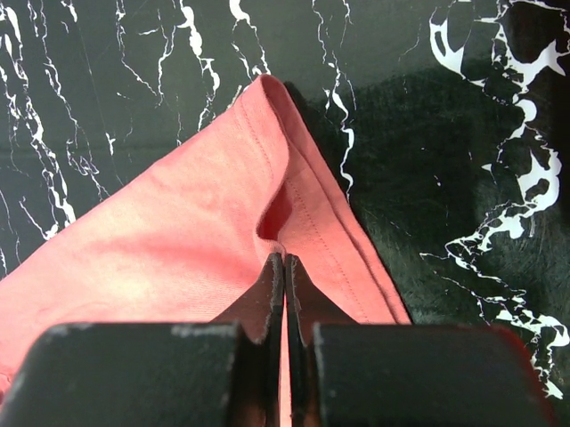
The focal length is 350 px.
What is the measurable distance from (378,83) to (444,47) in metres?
0.033

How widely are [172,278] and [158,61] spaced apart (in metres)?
0.144

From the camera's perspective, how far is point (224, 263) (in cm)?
22.3

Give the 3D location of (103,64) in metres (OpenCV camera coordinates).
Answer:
(-0.129, -0.107, 0.241)

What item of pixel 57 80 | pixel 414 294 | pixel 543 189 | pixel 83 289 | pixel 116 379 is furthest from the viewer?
pixel 83 289

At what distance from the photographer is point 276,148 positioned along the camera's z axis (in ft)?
0.614

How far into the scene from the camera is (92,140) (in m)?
0.261

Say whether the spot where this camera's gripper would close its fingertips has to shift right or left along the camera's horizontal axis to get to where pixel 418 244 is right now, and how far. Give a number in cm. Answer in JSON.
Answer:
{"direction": "right", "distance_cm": 7.0}

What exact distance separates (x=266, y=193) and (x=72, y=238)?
0.582ft

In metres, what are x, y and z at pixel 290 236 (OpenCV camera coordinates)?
(0.001, 0.011, 0.199)

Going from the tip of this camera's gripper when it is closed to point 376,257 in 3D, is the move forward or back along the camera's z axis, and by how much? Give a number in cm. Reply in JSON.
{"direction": "forward", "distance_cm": 4.2}

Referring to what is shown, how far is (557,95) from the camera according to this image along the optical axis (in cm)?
14.7

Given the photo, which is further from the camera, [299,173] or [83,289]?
[83,289]

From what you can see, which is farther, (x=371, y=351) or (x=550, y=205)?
(x=550, y=205)

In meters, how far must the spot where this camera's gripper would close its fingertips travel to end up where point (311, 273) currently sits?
0.055

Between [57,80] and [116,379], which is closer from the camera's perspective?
[116,379]

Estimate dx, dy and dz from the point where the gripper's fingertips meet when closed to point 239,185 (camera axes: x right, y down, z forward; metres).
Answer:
(-0.027, -0.038, 0.057)

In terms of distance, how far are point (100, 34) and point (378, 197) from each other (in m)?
0.217

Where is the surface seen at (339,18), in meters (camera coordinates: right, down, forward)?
(0.026, -0.101, 0.174)

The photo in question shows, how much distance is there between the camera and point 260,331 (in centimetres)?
7.2

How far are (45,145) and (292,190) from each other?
0.224m

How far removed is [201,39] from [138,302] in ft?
0.622

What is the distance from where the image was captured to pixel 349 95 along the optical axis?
0.180 m

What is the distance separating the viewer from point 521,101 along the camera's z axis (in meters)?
0.152

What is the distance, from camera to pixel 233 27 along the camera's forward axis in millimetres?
198

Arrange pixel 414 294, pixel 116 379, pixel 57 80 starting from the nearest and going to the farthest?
pixel 116 379 → pixel 414 294 → pixel 57 80

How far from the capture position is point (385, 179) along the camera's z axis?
182 millimetres
